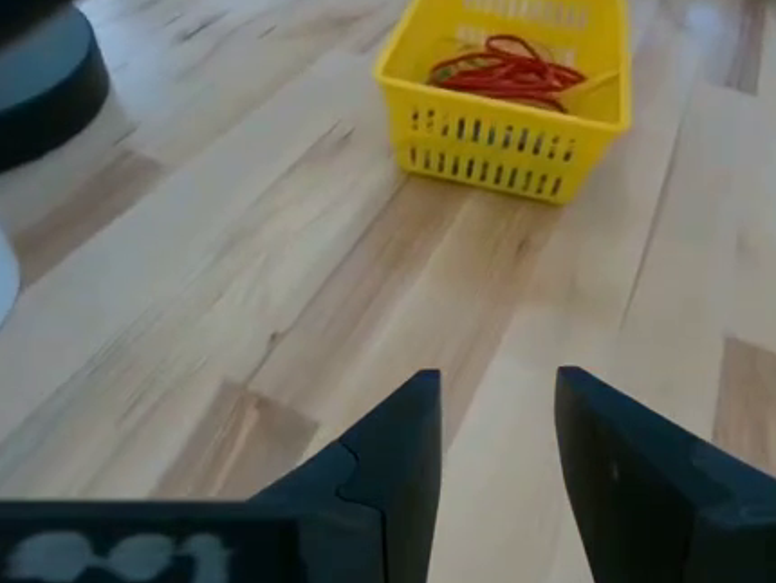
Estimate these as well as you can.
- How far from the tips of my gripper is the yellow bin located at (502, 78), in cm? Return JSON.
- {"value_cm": 26.1}
